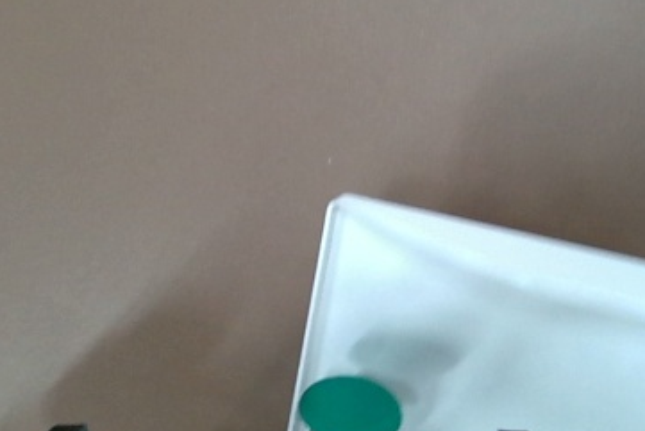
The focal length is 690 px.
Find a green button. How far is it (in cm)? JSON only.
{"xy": [352, 412], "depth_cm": 26.1}
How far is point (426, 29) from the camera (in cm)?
32.0
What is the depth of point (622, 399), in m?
0.260
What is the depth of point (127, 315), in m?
0.389
